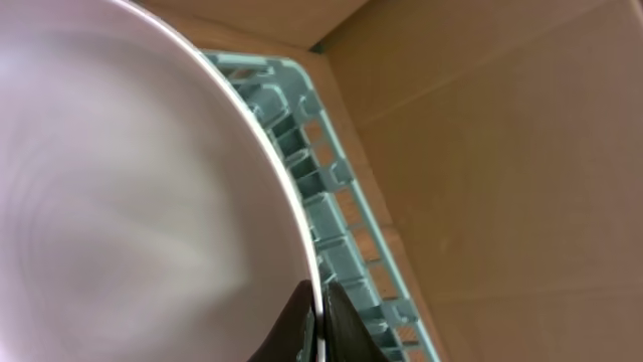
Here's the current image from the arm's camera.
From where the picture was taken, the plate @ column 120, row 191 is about 5.0 inches away.
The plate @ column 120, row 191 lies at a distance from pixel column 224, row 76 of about 9.1 inches.
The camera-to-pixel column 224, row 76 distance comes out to 13.0 inches.
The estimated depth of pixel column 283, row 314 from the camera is 2.9 inches.
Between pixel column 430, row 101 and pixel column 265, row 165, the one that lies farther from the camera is pixel column 430, row 101.
